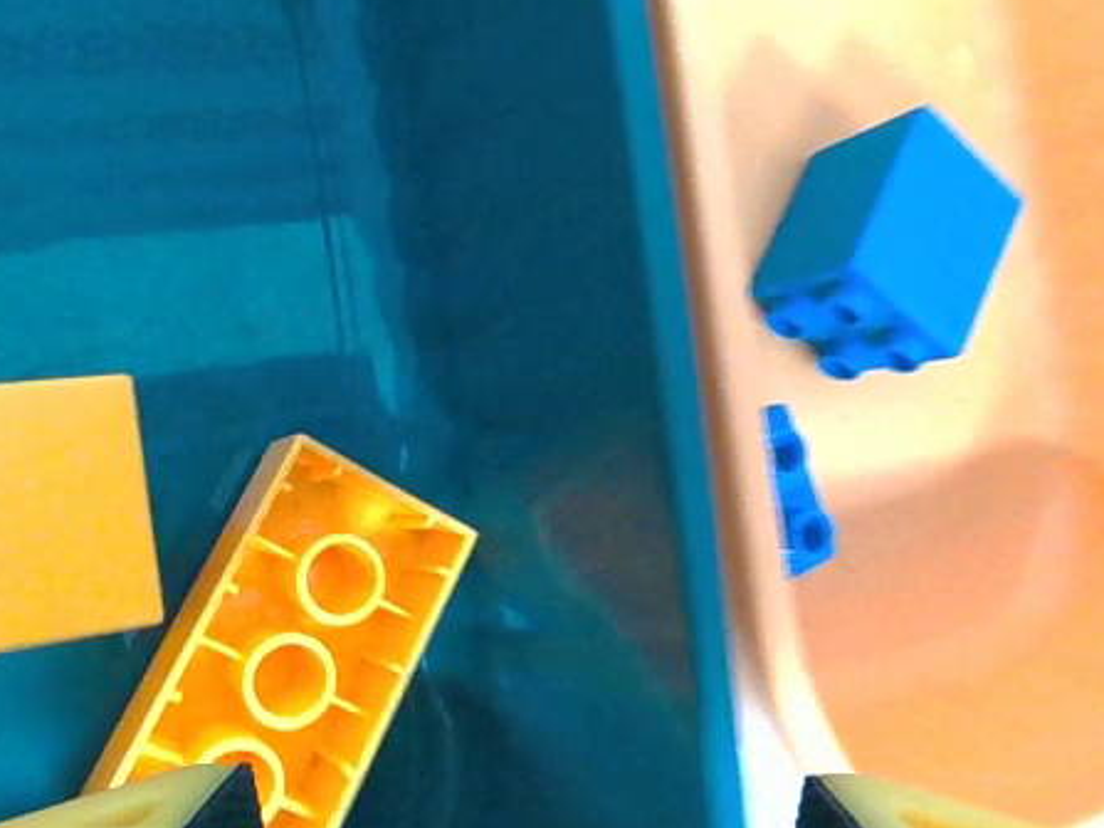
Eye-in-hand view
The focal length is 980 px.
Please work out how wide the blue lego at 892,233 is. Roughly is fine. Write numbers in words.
forty-two millimetres

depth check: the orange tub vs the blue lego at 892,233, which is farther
the orange tub

